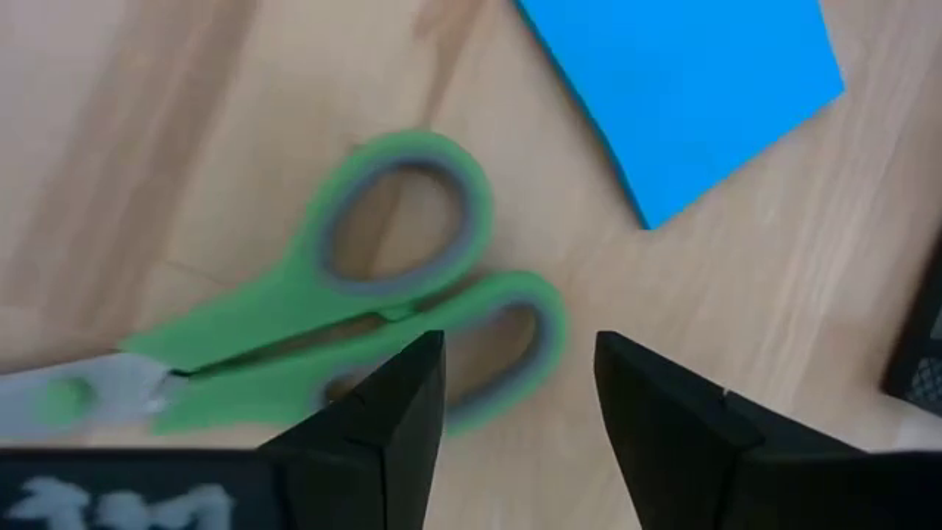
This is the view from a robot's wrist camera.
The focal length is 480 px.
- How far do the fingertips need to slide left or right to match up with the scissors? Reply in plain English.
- My estimate is 3.0 in to the left.
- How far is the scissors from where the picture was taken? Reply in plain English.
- The scissors sit about 4.2 in away.
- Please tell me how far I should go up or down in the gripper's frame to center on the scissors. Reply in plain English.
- Roughly 0.2 in down.
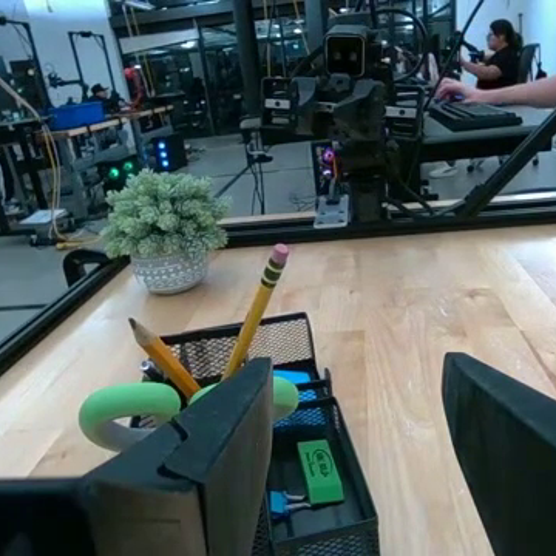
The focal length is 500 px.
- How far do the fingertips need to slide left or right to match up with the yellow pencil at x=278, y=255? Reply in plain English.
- My estimate is 0.9 in to the left.
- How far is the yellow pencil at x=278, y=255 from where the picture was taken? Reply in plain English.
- The yellow pencil at x=278, y=255 sits about 8.8 in away.
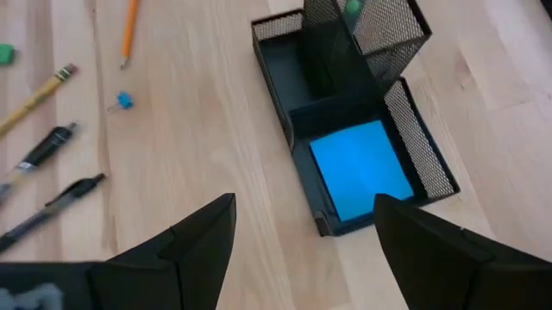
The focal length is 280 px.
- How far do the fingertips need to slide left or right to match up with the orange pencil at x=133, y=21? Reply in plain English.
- My estimate is 6.5 in to the left.
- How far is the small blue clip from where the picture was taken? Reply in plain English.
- The small blue clip sits about 10.7 in away.
